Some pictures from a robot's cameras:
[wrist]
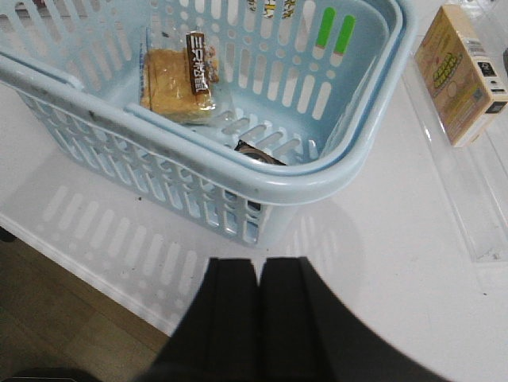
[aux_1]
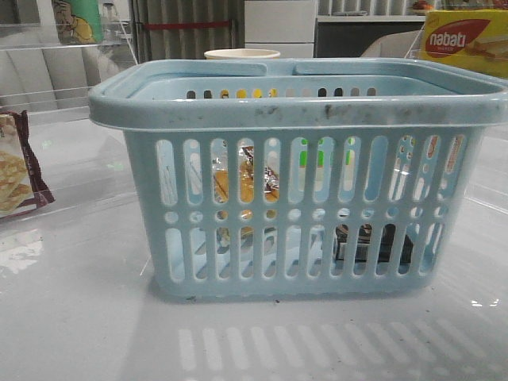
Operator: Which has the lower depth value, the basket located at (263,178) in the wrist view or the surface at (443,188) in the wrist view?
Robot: the basket located at (263,178) in the wrist view
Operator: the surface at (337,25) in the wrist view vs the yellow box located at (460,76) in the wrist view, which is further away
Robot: the yellow box located at (460,76) in the wrist view
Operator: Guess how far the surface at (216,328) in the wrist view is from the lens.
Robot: 82 millimeters
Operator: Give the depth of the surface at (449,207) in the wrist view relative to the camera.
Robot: 435 millimeters
